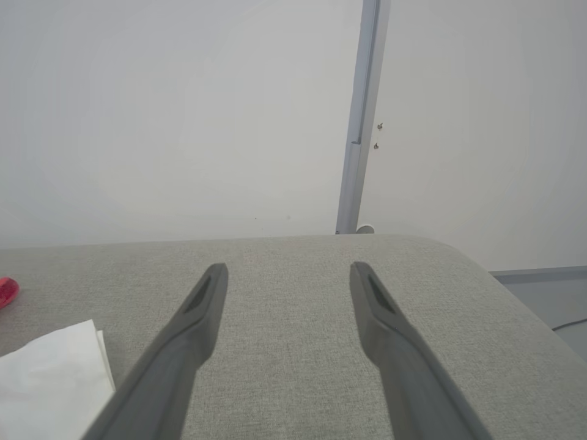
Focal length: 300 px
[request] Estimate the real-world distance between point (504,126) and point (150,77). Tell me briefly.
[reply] 701mm or so.
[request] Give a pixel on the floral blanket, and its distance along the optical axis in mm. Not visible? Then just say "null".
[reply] null
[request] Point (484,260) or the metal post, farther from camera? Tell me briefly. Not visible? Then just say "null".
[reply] Point (484,260) sits farther back.
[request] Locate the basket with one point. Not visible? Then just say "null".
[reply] null
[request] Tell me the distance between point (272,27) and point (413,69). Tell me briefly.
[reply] Close to 281mm.
